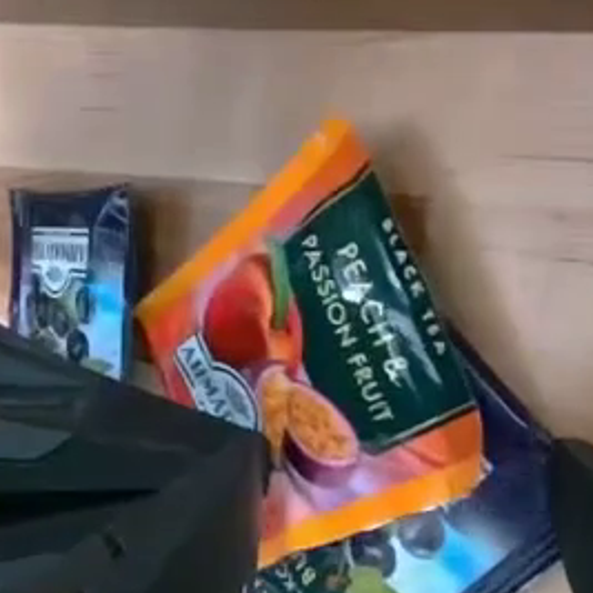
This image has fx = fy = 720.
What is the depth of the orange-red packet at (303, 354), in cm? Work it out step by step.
Physical size ~ 6.5 cm
Edges: (240, 215), (380, 522)
Size in pixels = sqrt((380 - 240)**2 + (522 - 215)**2) = 337 px
Distance from the camera = focal length * physical size / size in pixels = 720 * 6.5 / 337 = 13.9 cm
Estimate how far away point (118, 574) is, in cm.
6.5
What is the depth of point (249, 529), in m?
0.10
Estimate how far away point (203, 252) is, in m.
0.15
